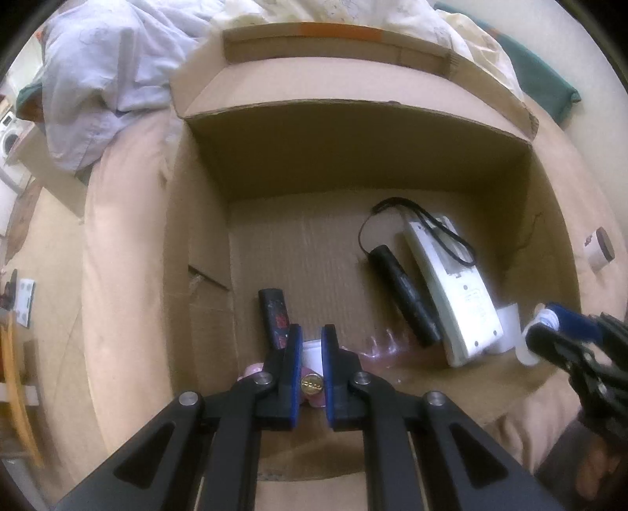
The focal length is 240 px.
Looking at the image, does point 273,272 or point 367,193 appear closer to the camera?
point 273,272

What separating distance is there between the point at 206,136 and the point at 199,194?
36 mm

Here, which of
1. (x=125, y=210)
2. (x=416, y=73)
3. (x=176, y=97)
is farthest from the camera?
(x=125, y=210)

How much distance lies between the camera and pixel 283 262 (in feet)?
0.634

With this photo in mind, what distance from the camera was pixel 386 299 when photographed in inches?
7.41

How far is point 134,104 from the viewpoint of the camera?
0.259 m

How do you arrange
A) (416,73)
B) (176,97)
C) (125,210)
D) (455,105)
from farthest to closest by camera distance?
(125,210) > (416,73) > (455,105) > (176,97)

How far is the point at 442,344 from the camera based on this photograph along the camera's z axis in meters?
0.174

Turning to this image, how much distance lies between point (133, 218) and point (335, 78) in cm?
24.1

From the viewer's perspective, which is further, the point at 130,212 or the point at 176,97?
the point at 130,212

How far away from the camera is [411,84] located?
148 millimetres

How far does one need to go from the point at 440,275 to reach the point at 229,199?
18.4 cm

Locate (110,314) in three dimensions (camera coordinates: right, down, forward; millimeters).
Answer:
(-198, 47, 175)

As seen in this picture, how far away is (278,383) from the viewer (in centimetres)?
7.7

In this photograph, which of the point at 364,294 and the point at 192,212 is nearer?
the point at 192,212

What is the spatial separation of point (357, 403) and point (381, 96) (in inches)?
6.26

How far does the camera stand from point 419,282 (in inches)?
7.60

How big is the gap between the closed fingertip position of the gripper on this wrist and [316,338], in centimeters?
5.1

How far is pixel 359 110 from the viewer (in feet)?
0.385

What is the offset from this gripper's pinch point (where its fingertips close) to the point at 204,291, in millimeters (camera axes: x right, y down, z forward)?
(-61, -21, -1)

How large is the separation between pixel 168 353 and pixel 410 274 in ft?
0.606

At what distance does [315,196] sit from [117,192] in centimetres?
25.5

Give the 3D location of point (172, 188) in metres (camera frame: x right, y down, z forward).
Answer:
(-0.064, -0.036, 0.094)

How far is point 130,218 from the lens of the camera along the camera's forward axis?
0.693ft

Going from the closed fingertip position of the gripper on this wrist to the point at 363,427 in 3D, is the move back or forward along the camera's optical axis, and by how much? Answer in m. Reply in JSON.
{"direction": "back", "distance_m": 0.068}

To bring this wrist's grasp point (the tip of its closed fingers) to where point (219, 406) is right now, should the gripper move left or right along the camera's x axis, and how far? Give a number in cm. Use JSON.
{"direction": "left", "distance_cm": 3.0}

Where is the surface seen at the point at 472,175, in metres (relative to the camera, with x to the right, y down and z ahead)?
(0.158, -0.090, 0.186)
